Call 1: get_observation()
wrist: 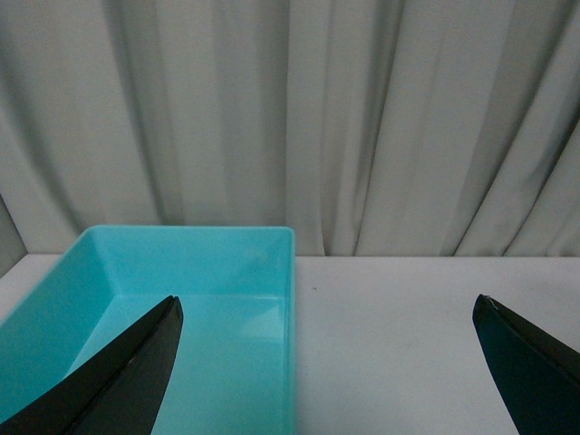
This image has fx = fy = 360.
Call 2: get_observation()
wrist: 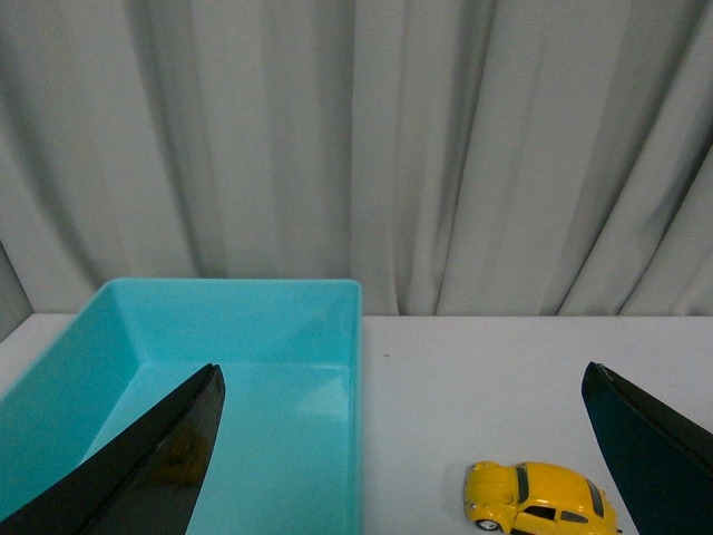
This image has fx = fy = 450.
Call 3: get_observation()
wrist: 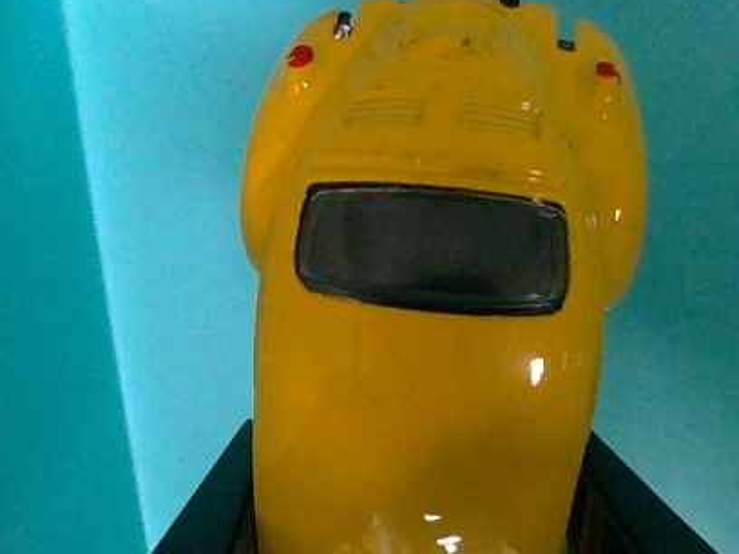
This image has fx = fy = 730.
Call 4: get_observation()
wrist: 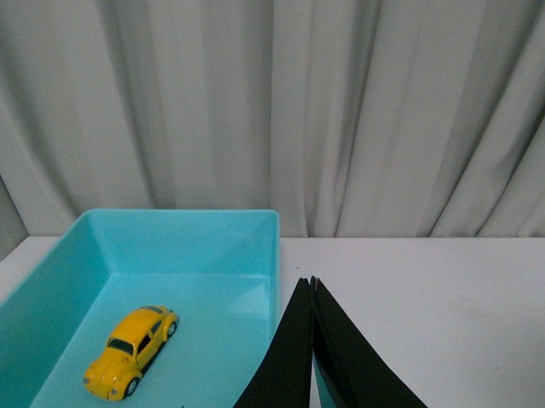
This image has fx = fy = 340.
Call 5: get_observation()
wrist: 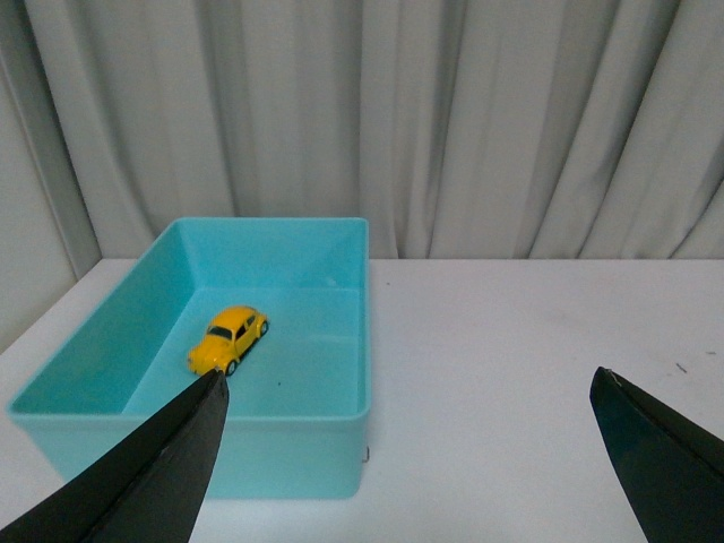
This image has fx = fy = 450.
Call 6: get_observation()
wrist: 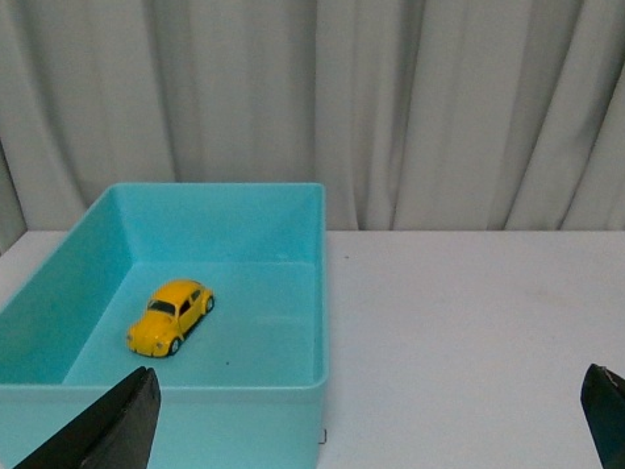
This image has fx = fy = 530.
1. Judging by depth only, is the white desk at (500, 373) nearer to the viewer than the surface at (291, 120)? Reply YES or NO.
YES
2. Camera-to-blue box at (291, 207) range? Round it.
58 centimetres
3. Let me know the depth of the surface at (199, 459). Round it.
35 centimetres
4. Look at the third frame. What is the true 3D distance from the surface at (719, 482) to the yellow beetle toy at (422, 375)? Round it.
11 centimetres
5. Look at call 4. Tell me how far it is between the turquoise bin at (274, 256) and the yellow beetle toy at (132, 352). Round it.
17 centimetres
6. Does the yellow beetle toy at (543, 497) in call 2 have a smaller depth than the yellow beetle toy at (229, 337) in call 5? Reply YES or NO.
YES
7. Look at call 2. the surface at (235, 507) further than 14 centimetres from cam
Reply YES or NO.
YES
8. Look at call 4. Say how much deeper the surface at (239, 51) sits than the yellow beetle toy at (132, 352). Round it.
7 centimetres
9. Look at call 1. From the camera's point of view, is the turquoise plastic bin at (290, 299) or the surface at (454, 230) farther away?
The surface at (454, 230)
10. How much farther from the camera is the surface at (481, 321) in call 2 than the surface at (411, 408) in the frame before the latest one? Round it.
11 centimetres
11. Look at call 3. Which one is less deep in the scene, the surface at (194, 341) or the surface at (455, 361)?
The surface at (455, 361)
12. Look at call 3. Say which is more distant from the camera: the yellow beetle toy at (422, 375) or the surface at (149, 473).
The surface at (149, 473)
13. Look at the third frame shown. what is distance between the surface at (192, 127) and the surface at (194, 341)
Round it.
6 centimetres
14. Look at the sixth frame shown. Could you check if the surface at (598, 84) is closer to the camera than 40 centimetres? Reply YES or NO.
NO
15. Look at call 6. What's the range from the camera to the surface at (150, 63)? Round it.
56 centimetres
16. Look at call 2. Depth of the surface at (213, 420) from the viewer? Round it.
9 centimetres
